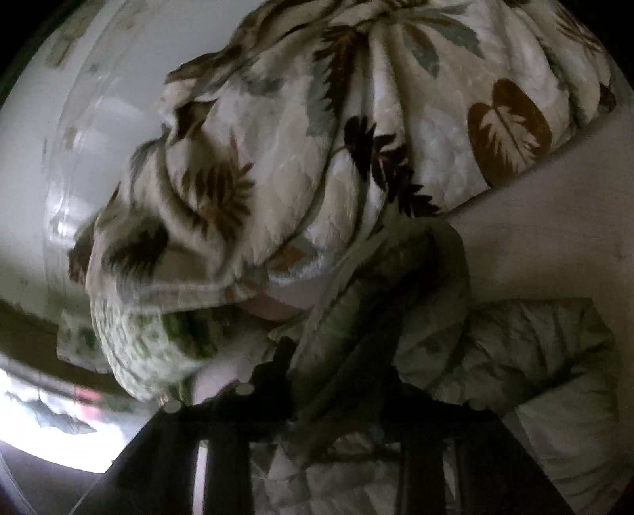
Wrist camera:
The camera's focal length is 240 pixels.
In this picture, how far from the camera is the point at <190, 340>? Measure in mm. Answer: 283 mm
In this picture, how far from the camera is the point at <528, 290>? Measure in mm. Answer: 180 mm
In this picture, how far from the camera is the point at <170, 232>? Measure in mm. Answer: 249 mm
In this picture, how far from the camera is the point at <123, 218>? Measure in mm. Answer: 281 mm
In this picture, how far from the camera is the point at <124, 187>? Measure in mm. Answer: 303 mm
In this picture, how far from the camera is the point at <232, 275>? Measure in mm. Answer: 255 mm
